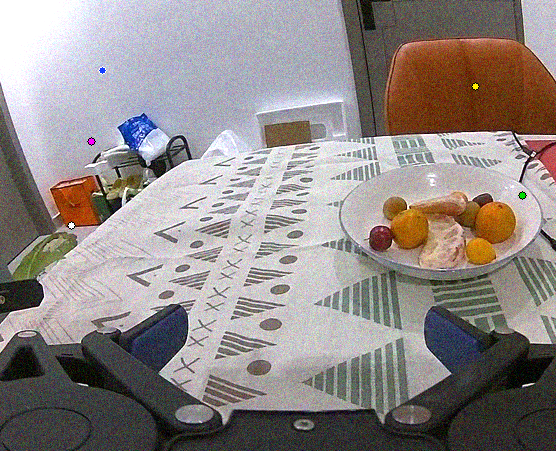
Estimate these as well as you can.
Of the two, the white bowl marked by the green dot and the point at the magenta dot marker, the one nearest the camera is the white bowl marked by the green dot.
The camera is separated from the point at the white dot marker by 252.5 cm.
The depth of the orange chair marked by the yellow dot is 77.2 cm.
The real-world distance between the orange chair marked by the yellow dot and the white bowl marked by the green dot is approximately 59.3 cm.
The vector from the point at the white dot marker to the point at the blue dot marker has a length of 120.3 cm.
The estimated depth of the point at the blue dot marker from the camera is 198.5 cm.
